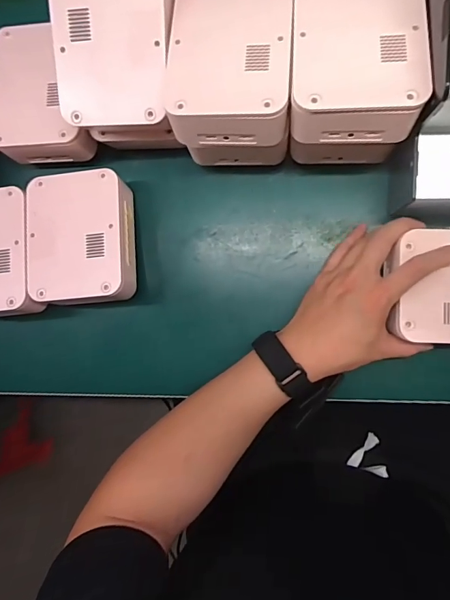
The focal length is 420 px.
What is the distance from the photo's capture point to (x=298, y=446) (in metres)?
0.50

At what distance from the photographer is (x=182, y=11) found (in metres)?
0.35

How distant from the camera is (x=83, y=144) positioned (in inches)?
16.49

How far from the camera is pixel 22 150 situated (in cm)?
42.4

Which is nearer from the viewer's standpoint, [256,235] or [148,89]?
[148,89]

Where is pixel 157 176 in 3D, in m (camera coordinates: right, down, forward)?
(-0.074, -0.134, 0.456)

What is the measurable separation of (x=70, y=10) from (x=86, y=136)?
0.342 feet

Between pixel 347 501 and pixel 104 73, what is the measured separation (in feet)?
1.67

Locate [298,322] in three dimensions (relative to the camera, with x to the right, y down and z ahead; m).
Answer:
(0.067, 0.020, 0.381)

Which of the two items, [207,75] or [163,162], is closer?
[207,75]

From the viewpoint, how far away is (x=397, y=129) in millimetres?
323

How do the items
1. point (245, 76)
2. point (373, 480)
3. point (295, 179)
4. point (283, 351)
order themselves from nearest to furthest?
point (245, 76)
point (283, 351)
point (295, 179)
point (373, 480)

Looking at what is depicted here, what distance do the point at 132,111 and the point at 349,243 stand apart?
0.23 meters

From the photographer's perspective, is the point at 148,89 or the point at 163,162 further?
the point at 163,162

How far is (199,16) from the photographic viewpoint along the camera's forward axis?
343mm

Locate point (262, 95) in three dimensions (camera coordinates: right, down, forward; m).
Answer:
(0.029, -0.156, 0.320)

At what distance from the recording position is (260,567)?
1.456ft

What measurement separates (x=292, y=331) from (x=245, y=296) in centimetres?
8.7

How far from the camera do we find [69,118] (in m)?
0.37

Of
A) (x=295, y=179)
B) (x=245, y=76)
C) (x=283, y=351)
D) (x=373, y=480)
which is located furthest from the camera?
(x=373, y=480)

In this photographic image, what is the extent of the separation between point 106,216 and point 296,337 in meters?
0.21

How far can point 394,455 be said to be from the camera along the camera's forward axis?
500mm

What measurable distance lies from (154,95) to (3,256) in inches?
8.69
